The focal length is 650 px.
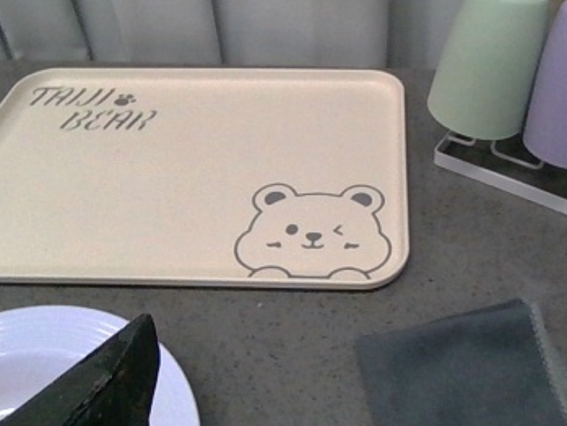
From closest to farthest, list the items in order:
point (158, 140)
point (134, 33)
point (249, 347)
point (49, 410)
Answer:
1. point (49, 410)
2. point (249, 347)
3. point (158, 140)
4. point (134, 33)

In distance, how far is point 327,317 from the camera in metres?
0.447

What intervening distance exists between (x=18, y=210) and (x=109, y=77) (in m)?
0.201

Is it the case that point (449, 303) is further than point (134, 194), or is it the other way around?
point (134, 194)

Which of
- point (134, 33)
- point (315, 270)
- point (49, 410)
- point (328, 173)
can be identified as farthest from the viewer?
point (134, 33)

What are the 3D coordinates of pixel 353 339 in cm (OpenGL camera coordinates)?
(4.7, -8.4, -43.3)

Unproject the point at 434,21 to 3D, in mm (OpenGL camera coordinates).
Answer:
(154, 195, -640)

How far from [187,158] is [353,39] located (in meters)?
0.212

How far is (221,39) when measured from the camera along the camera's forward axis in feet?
2.285

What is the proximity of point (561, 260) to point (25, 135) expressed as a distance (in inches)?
19.30

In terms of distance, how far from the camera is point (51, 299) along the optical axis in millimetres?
487

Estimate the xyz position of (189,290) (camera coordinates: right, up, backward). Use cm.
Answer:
(-6.6, -5.5, -47.9)

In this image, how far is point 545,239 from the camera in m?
0.480

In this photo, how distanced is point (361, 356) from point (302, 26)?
0.372m

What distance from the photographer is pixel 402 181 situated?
1.753 ft

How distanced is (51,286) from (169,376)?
15.4 cm

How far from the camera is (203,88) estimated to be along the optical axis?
670 millimetres

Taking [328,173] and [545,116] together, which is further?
[328,173]

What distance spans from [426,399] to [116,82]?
46.8 centimetres

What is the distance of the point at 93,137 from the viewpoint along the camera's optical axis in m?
0.622

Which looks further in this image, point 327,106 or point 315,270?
point 327,106

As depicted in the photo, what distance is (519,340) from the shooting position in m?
0.402

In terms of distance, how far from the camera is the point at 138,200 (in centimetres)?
55.1
